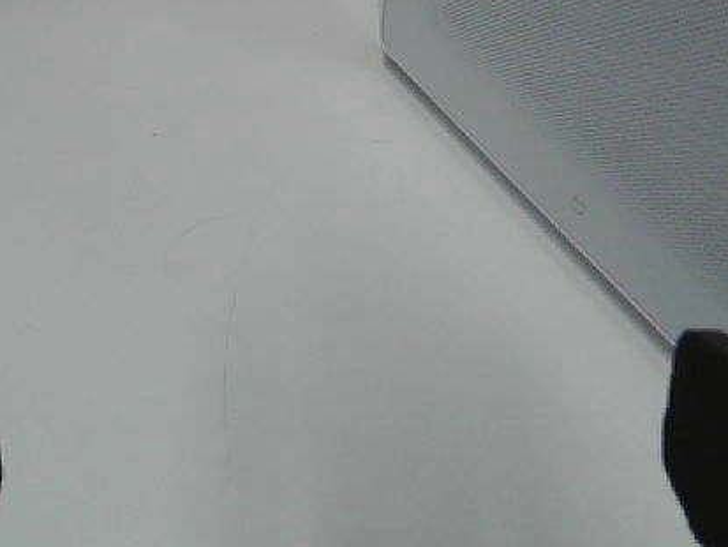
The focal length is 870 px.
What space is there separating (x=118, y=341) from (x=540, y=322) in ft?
0.664

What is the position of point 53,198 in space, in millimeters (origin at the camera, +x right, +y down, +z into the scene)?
(-168, -41, 466)

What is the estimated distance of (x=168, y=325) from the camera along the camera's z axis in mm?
419

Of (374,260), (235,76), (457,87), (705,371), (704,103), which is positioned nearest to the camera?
(705,371)

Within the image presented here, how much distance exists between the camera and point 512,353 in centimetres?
41.5

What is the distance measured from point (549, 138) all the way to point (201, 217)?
18.5 centimetres

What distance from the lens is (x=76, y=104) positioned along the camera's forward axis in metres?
0.513

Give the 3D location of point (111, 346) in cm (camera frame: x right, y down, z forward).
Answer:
(-11.9, 3.4, 41.0)

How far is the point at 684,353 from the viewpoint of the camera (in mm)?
120

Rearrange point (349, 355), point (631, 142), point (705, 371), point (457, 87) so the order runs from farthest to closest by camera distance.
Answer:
1. point (457, 87)
2. point (349, 355)
3. point (631, 142)
4. point (705, 371)

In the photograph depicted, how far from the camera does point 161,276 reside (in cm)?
43.7

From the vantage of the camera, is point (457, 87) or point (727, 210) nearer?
point (727, 210)

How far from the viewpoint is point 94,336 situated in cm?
41.4

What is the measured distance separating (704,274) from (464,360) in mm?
111

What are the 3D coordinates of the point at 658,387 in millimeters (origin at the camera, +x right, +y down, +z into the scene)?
(134, 51, 407)

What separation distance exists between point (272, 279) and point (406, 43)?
175mm

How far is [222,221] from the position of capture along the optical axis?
0.460m

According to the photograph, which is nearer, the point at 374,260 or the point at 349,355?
the point at 349,355

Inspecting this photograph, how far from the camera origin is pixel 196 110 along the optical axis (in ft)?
1.681

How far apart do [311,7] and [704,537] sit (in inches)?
20.10

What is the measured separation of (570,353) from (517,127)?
4.74 inches

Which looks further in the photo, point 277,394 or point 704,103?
point 277,394

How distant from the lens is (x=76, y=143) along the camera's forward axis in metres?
0.492
